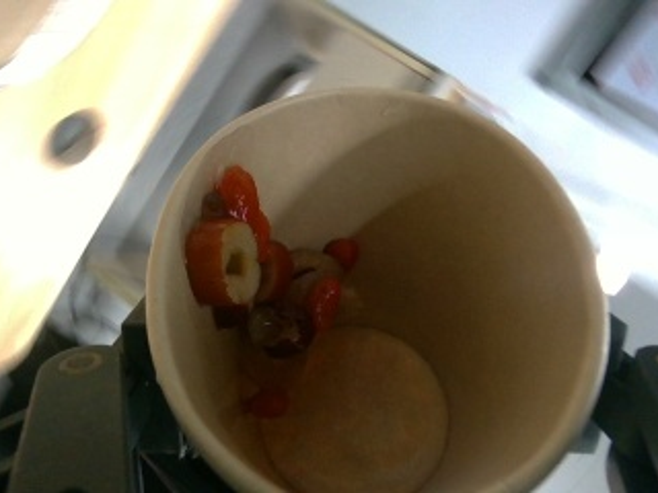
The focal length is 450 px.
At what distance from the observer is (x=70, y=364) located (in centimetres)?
6.5

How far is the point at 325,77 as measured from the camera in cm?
144.9

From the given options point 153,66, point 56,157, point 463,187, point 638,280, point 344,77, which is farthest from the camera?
point 638,280

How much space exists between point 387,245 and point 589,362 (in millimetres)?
72

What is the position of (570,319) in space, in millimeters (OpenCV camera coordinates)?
(41, 13, 78)

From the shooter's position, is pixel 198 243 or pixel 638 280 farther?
pixel 638 280

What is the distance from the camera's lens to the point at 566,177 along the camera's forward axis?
148.1 centimetres

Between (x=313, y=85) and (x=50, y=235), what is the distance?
1.220 m

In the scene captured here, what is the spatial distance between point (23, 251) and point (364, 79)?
124.6 centimetres

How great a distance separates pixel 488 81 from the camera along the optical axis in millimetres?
1348

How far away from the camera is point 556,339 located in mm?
80

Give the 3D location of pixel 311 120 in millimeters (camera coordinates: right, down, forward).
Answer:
(-4, -27, 96)

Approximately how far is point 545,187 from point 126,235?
178.6cm

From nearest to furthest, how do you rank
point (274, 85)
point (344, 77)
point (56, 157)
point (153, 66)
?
point (56, 157) → point (153, 66) → point (344, 77) → point (274, 85)

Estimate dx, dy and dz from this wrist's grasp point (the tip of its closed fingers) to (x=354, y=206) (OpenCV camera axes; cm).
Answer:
(0.2, -1.8, 1.3)

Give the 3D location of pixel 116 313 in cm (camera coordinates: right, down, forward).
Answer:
(-84.5, 26.5, 173.9)

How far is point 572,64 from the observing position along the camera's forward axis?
1290 mm

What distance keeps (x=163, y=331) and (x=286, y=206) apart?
0.055 meters

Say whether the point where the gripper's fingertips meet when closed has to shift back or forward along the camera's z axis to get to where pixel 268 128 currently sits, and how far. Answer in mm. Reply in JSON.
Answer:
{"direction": "back", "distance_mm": 21}

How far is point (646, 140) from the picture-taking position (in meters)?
1.278

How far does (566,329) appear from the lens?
3.09 inches

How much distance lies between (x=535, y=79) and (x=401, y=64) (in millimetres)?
392

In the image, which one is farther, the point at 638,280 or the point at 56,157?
the point at 638,280

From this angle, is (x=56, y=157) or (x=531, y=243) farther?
(x=56, y=157)

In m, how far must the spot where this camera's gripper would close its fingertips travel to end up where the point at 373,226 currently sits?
0.024

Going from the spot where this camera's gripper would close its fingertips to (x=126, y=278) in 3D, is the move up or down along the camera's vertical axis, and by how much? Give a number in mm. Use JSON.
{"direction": "down", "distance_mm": 109}

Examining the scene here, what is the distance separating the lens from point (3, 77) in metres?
0.117
